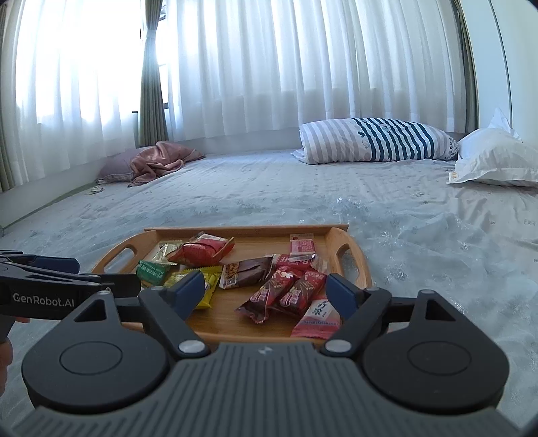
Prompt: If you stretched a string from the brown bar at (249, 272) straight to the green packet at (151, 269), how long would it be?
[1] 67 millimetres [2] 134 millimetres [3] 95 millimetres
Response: 2

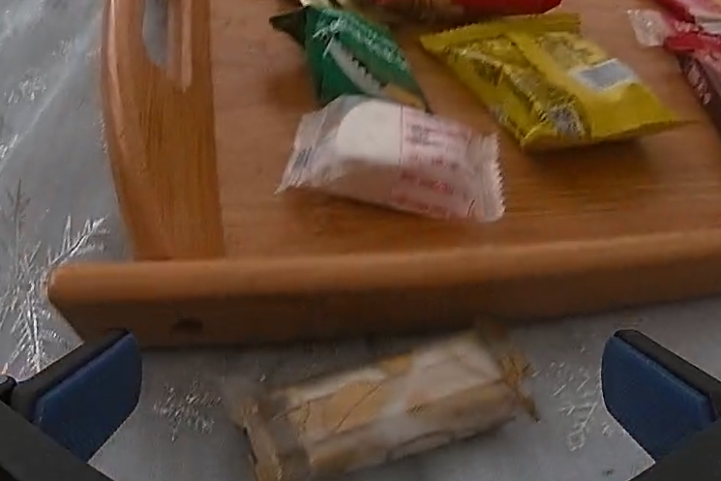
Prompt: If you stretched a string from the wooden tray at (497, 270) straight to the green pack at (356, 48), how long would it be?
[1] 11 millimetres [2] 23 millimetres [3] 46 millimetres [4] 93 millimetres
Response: 4

